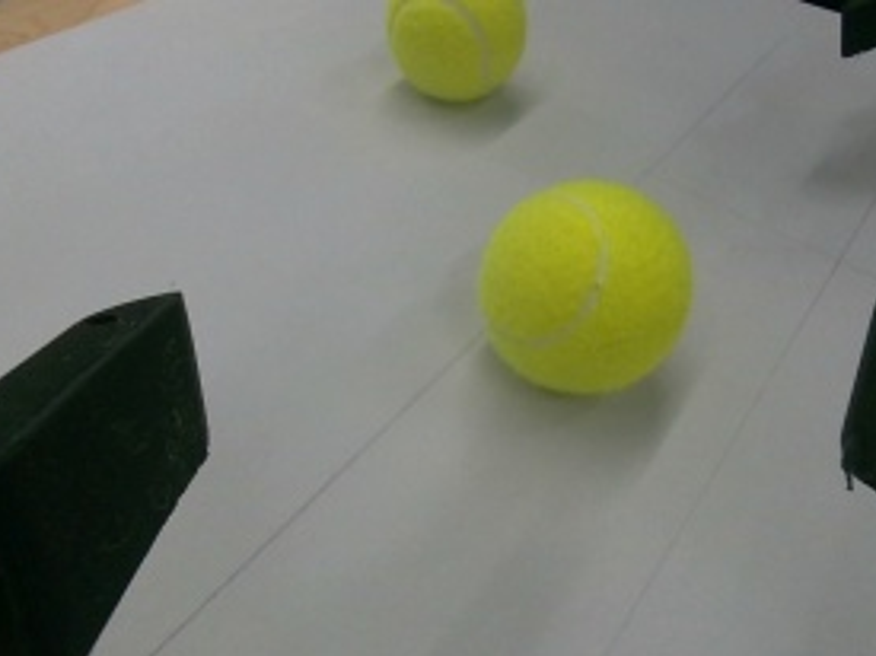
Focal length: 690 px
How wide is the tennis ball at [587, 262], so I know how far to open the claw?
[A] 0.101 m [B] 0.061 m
[B] 0.061 m
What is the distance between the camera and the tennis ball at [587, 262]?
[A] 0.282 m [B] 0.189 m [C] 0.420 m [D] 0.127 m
[B] 0.189 m
